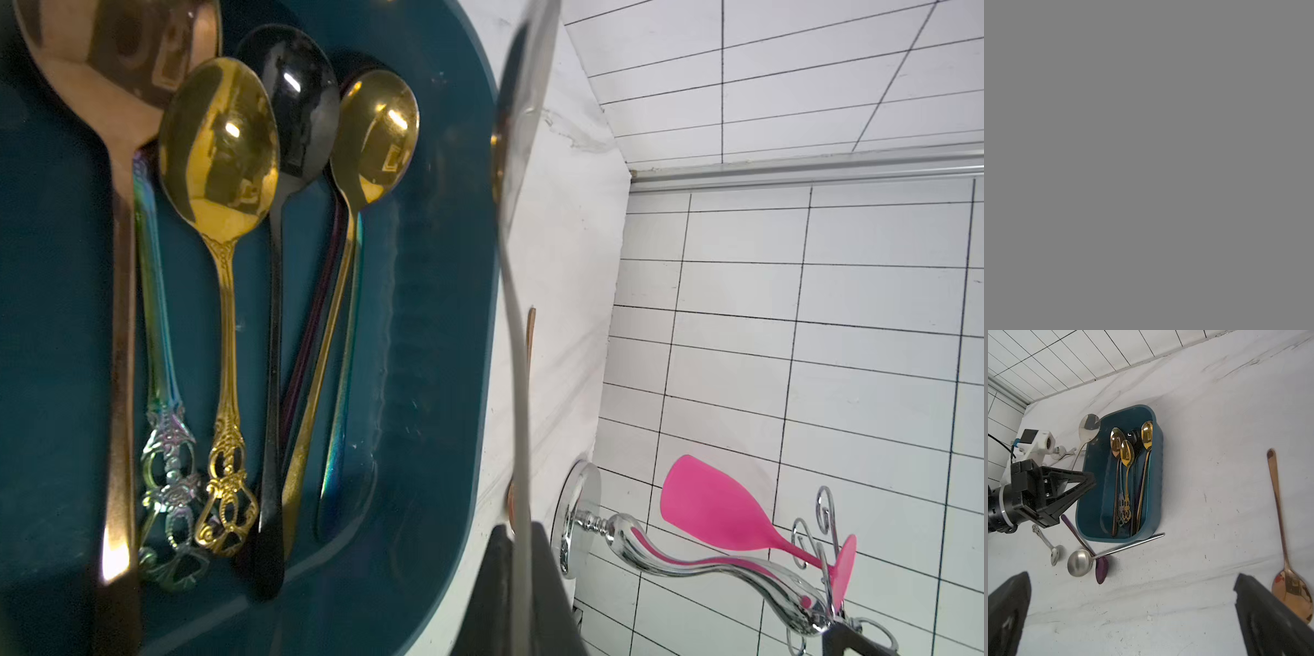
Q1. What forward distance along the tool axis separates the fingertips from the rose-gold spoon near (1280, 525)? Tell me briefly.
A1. Still 16.5 cm.

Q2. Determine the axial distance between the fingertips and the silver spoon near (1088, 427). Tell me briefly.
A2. About 33.7 cm, forward only.

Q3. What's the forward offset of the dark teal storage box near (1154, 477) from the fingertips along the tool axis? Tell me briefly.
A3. 25.1 cm more.

